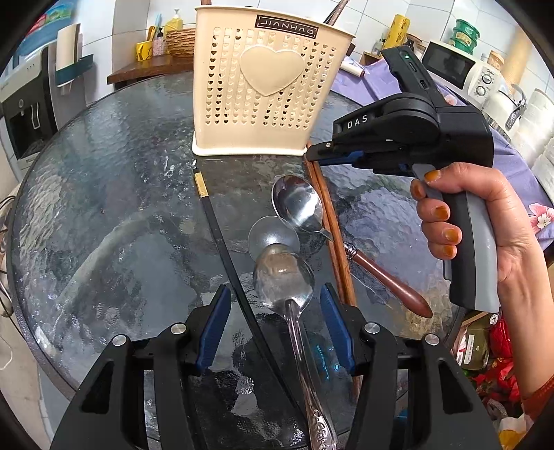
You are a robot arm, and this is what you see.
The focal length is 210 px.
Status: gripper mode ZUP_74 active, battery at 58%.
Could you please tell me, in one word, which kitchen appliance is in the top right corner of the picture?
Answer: Microwave
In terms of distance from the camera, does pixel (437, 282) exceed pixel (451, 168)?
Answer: Yes
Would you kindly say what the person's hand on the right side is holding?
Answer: The hand is holding a black device with a pistol-style grip.
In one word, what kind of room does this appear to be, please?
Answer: Kitchen
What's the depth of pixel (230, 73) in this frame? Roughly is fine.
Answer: Close to 5in.
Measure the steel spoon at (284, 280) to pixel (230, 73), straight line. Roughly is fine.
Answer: 7in or so.
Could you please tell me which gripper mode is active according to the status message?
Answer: The active gripper mode is ZUP_74.
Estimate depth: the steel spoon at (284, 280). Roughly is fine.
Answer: The steel spoon at (284, 280) sits about 5in away.
